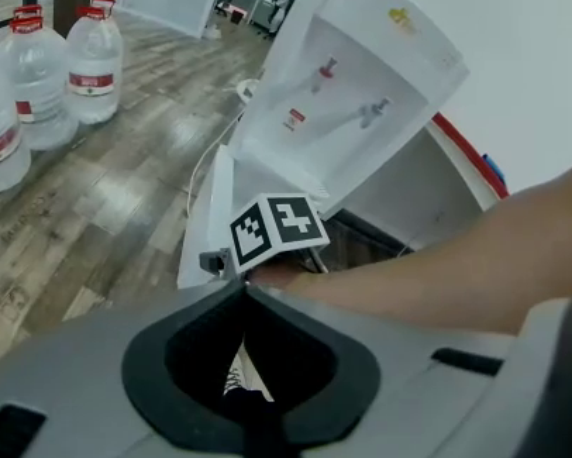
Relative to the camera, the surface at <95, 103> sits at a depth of 58 cm.
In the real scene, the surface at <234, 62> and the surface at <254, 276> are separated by 238 cm, point to point.
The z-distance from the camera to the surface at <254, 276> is 23 cm.
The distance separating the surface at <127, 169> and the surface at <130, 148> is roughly 13 cm.
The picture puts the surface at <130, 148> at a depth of 72 cm.
